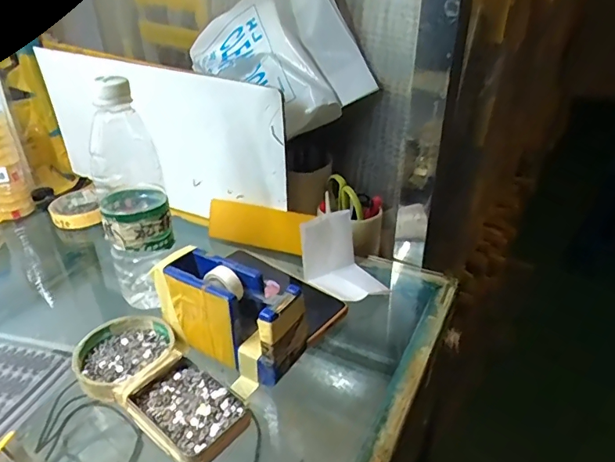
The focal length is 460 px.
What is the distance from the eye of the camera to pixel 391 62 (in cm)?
53.6

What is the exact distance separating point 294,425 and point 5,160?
0.528m

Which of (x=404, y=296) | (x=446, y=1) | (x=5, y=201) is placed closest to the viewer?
(x=446, y=1)

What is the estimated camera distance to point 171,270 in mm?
402

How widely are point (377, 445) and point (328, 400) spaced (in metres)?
0.256

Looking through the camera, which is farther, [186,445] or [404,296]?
[404,296]

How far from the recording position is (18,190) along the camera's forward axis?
2.184 ft

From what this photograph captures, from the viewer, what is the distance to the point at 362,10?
0.544 meters

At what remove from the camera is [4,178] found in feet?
2.104

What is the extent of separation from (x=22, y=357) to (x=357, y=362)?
39.3cm

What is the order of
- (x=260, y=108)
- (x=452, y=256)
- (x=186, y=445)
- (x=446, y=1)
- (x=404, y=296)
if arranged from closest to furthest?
1. (x=186, y=445)
2. (x=446, y=1)
3. (x=260, y=108)
4. (x=404, y=296)
5. (x=452, y=256)

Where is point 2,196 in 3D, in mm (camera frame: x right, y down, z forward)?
(-430, -48, 650)

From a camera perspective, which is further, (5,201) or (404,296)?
(5,201)

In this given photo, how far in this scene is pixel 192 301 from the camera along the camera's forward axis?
391mm

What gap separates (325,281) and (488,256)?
0.786 metres

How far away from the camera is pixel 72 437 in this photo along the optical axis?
21.97 inches

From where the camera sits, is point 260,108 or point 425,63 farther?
point 260,108

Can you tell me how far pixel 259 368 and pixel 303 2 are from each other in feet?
1.408

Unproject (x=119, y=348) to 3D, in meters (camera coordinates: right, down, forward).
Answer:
(-0.172, 0.107, 0.423)

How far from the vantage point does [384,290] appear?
0.498 meters

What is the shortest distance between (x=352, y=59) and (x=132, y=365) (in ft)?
1.331

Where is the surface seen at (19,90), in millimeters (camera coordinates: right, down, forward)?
(-444, -217, 713)

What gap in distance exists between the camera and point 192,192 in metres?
0.650
